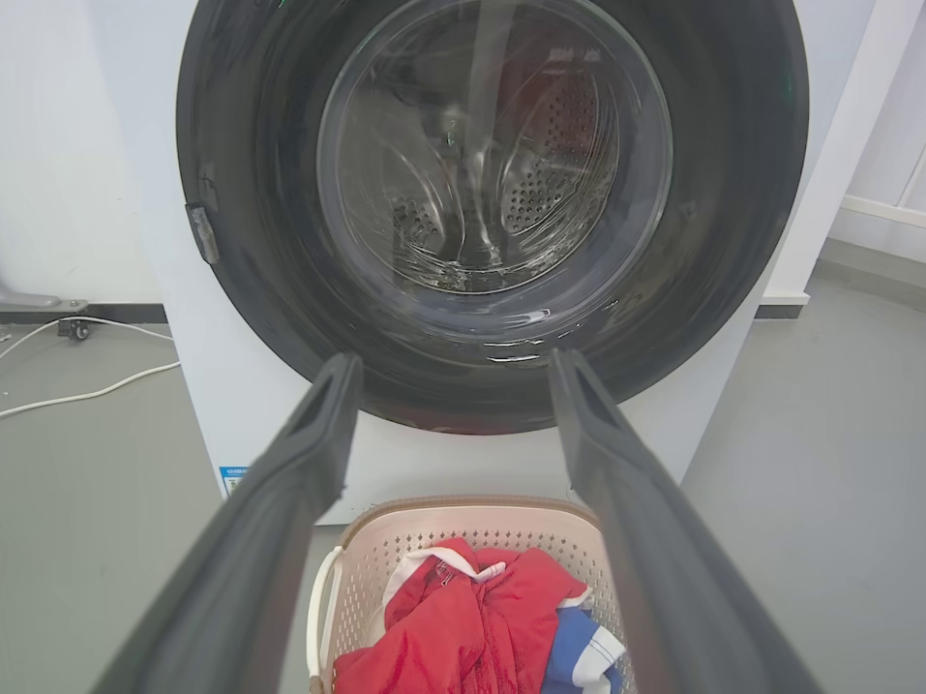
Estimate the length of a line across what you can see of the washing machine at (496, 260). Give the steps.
Actual size ≈ 54.2 cm
Edge pixels: (152, 260), (770, 260)
Size in the image = 770 - 152 = 618 px
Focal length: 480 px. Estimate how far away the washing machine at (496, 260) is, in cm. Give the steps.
Depth = focal length * actual size / size in the image = 480 * 54.2 / 618 = 42.1 cm
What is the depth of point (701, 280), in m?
0.43
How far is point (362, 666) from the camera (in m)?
0.41
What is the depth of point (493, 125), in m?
0.42
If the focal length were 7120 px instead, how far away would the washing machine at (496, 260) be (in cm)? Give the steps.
Depth = focal length * actual size / size in the image = 7120 * 54.2 / 618 = 624.4 cm
